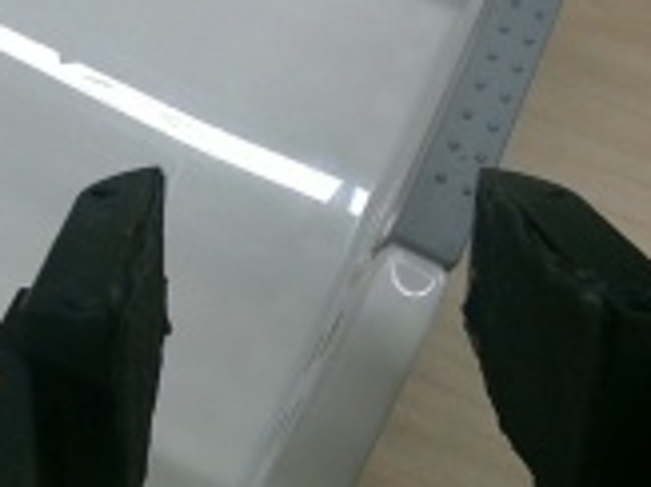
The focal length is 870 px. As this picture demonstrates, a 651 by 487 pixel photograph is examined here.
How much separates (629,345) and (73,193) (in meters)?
0.169

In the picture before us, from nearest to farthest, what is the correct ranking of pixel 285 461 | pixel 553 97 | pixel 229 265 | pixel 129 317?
1. pixel 129 317
2. pixel 285 461
3. pixel 229 265
4. pixel 553 97

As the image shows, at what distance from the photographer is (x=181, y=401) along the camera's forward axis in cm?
20.0

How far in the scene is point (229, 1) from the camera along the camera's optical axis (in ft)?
0.793

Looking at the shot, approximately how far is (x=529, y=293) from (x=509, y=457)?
0.411 ft

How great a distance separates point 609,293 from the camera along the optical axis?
3.00 inches

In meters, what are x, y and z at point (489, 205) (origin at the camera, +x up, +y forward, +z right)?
(0.004, 0.095, 0.017)

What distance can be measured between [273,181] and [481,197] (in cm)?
12.9

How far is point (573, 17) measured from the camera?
249 millimetres

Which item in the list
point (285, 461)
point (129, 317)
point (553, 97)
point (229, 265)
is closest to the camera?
point (129, 317)

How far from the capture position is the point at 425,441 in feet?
0.663

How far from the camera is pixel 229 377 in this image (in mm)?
203

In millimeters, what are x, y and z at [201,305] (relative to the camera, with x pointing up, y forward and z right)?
(-15, 209, -30)

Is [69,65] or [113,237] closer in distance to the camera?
[113,237]

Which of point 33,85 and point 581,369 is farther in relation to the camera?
point 33,85

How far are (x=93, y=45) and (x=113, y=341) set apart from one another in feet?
0.588

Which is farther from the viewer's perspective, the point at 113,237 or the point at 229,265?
the point at 229,265

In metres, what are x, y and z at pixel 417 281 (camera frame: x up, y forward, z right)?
(-0.005, 0.125, 0.013)

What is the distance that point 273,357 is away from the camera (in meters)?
0.206

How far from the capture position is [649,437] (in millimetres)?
77

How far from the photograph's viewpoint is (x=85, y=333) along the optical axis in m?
0.071

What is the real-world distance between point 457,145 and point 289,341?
0.290ft
